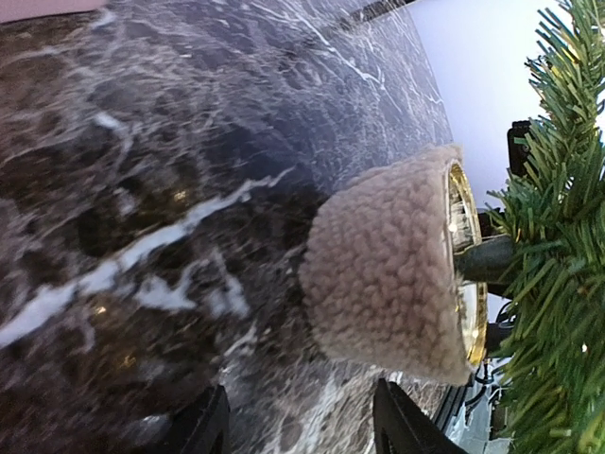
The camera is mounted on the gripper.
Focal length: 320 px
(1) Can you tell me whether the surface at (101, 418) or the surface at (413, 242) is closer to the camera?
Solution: I'd say the surface at (101, 418).
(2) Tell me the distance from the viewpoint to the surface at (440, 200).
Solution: Estimated at 101 millimetres.
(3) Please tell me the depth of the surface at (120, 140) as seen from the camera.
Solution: The camera is 86 millimetres from the surface at (120, 140).
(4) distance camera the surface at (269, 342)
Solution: 121 millimetres or so.
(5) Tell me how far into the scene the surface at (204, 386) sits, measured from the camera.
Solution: I'd estimate 95 millimetres.
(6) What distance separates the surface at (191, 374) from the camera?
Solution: Its depth is about 93 millimetres.
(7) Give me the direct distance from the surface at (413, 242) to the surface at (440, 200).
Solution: Approximately 17 millimetres.
